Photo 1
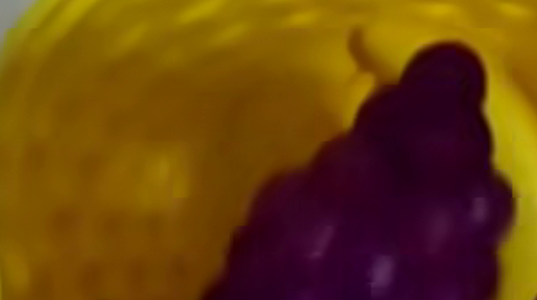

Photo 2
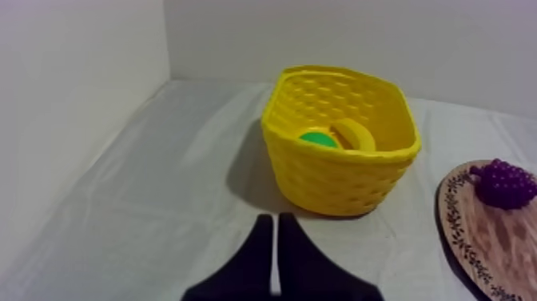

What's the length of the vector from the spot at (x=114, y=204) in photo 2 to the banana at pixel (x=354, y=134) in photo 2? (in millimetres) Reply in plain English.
It's about 364 millimeters.

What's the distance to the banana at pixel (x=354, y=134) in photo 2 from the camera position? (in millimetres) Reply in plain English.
I'd say 454 millimeters.

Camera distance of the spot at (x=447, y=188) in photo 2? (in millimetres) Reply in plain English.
The depth is 380 millimeters.

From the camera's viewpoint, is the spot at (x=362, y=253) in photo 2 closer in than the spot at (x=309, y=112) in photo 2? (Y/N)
Y

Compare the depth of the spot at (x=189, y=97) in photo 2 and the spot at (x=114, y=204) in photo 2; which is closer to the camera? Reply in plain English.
It looks like the spot at (x=114, y=204) in photo 2 is nearer.

